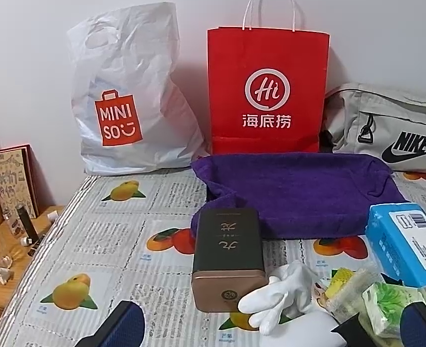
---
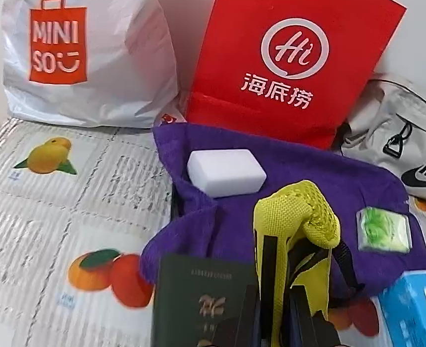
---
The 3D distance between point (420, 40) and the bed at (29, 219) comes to 64.4 cm.
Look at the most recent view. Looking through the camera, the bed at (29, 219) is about 27.7 cm away.
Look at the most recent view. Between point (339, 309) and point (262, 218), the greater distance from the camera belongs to point (339, 309).
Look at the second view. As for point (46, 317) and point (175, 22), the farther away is point (175, 22).
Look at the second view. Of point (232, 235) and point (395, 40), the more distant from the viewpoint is point (395, 40).
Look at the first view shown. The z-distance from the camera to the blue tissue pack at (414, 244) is 32.1 cm.
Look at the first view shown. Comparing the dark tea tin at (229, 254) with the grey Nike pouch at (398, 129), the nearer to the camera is the dark tea tin.
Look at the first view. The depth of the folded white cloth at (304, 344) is 25.2 cm.
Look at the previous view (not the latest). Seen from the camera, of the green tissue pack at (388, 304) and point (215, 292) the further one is point (215, 292).
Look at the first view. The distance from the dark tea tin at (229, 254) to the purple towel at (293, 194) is 23.8 cm.
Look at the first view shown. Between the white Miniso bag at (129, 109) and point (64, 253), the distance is 26.1 cm.
